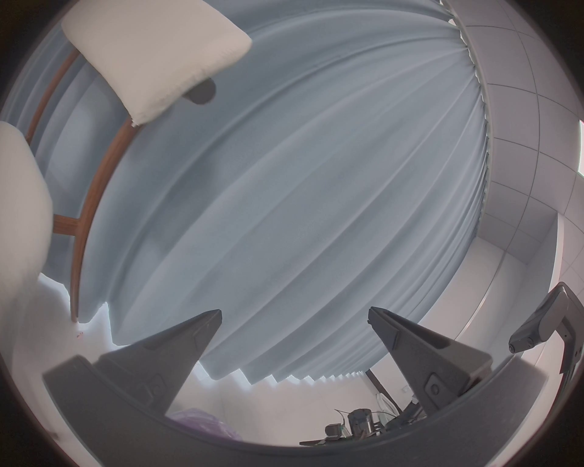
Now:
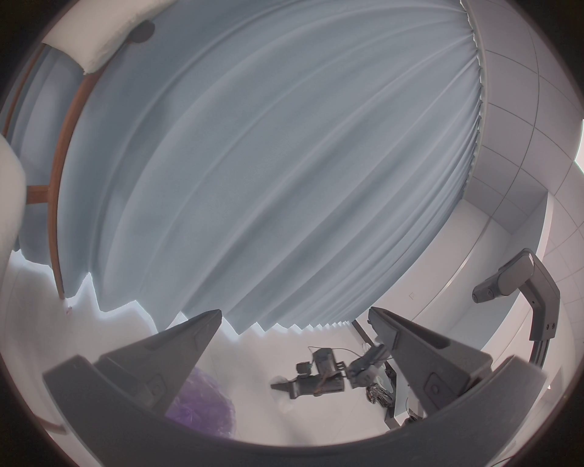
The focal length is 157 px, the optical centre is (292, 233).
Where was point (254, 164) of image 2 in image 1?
[292, 233]
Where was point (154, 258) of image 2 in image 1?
[180, 308]
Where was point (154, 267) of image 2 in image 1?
[179, 316]
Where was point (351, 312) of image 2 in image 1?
[366, 363]
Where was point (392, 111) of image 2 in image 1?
[412, 172]
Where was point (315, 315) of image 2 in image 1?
[330, 367]
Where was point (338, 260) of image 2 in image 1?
[359, 314]
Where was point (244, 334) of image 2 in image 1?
[257, 384]
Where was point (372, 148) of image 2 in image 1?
[396, 212]
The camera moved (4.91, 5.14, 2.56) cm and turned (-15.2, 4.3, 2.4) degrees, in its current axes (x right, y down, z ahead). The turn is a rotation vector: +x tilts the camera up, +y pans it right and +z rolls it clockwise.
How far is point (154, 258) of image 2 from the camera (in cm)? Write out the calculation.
In image 1: (180, 308)
Lens distortion: too large to triangulate
Estimated depth ≈ 32.4 cm
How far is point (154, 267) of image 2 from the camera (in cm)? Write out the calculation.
In image 1: (179, 316)
Lens distortion: too large to triangulate
Estimated depth ≈ 32.7 cm
